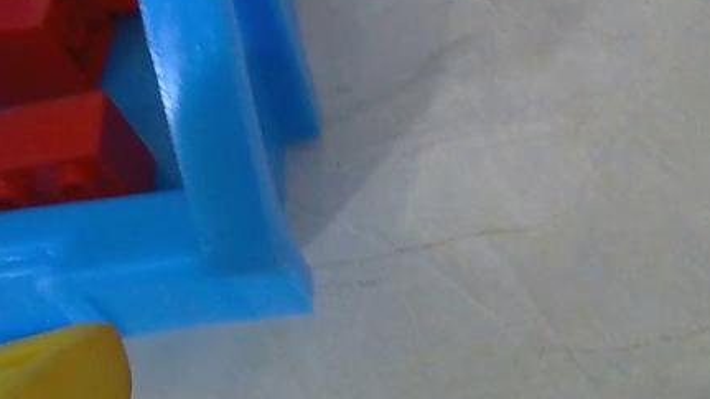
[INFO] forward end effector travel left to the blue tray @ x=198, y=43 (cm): 2.7
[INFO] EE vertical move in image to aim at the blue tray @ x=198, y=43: up
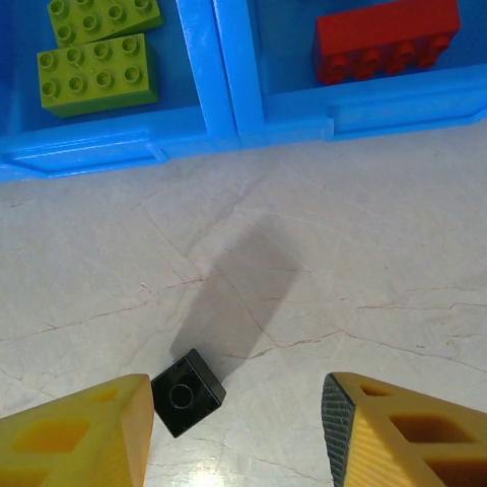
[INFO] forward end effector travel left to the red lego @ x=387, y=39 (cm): 14.1
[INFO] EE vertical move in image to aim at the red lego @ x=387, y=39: up
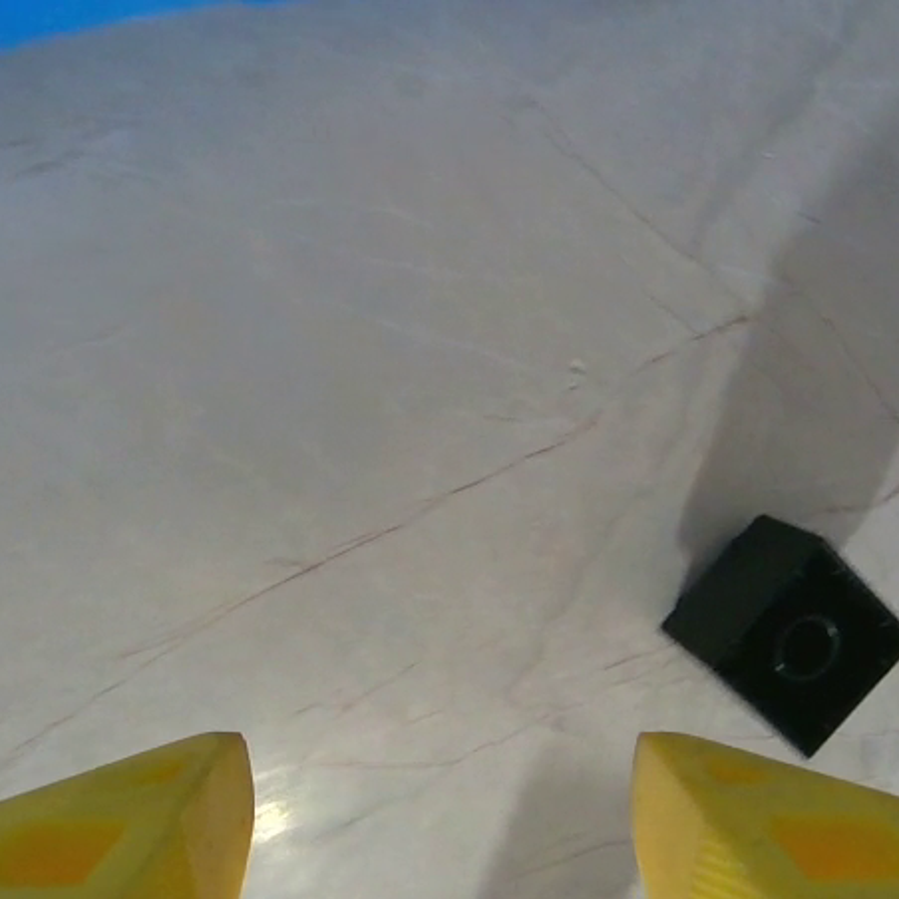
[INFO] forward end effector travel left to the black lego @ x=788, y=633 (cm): 4.7
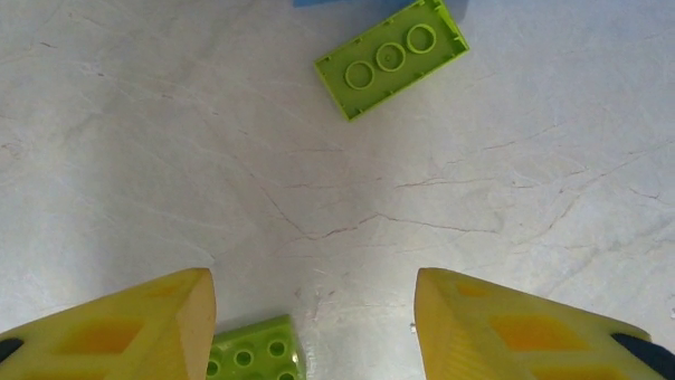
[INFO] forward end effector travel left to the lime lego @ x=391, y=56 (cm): 12.5
